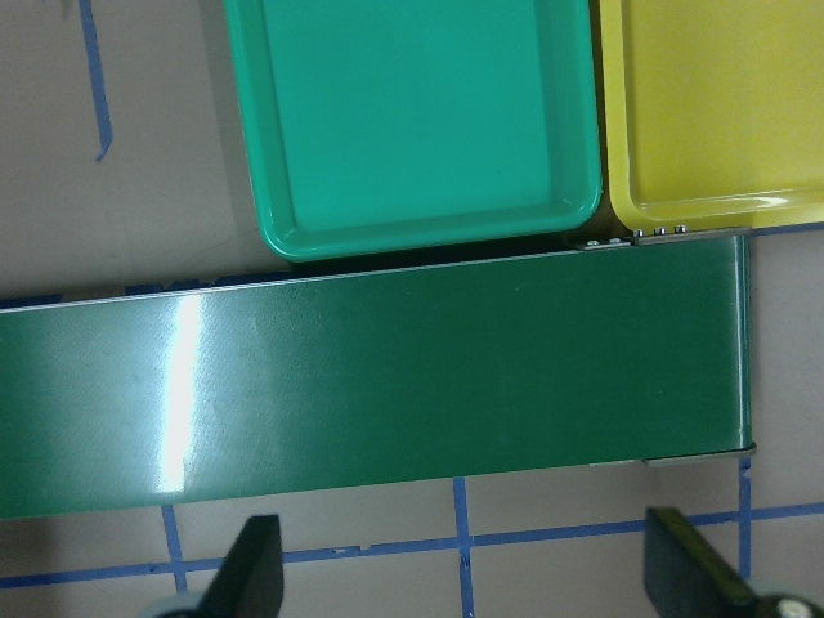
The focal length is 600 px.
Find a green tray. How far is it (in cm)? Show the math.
Position in the image: (425, 122)
Edge pixels: (245, 131), (595, 106)
Size in pixels = √((595 - 245)² + (131 - 106)²) = 351 px
Physical size ≈ 25.1 cm
Distance = focal length · physical size / size in pixels = 600 · 25.1 / 351 = 42.9 cm
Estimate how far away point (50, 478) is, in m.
0.426
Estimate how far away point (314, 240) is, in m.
0.455
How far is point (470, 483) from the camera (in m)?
0.498
